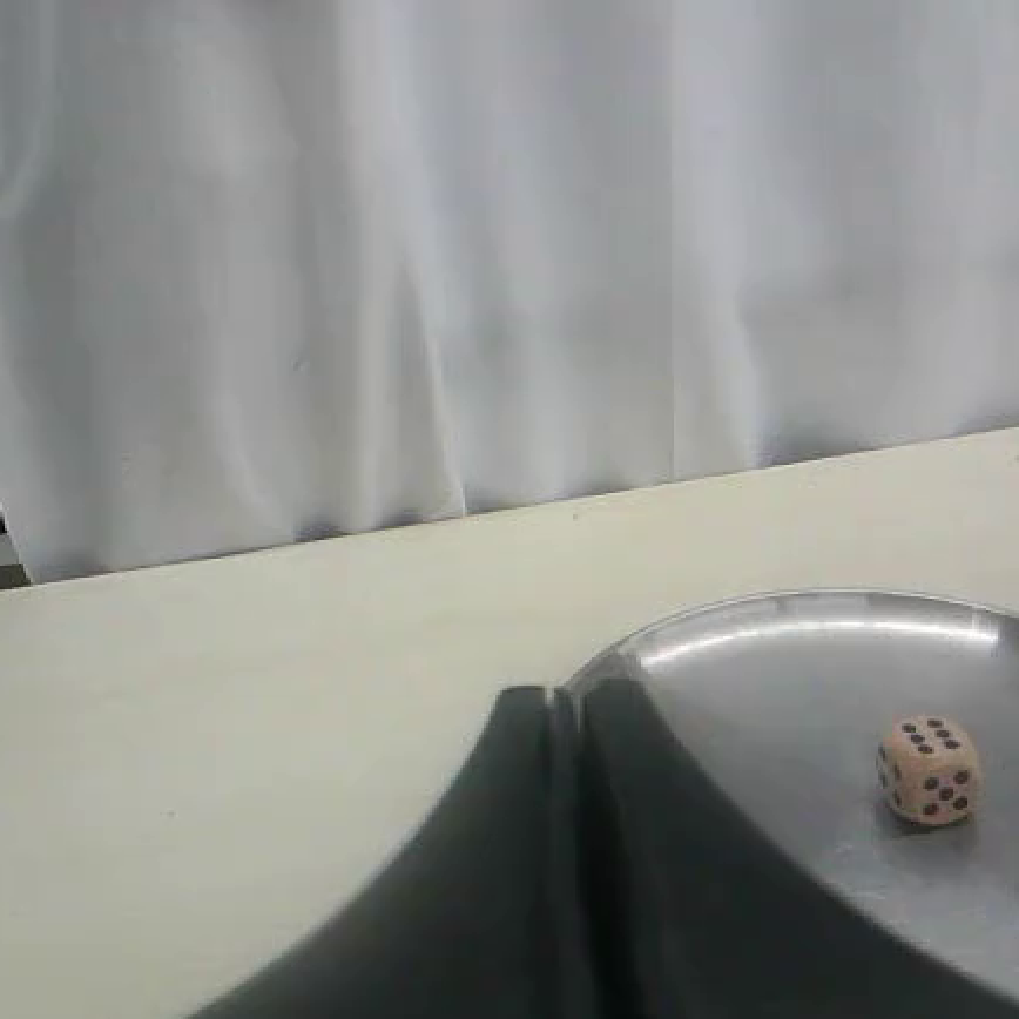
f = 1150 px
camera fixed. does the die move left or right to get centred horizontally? left
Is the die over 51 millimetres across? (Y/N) N
